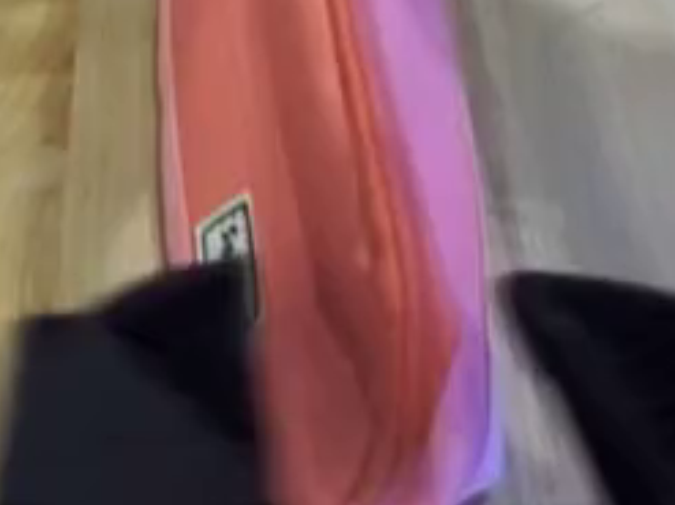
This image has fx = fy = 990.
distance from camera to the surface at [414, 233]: 19.4 centimetres
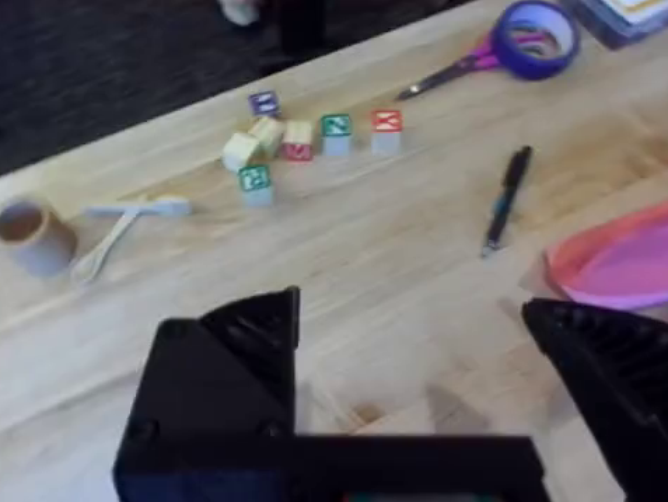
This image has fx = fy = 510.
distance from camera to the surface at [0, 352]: 46.1 centimetres
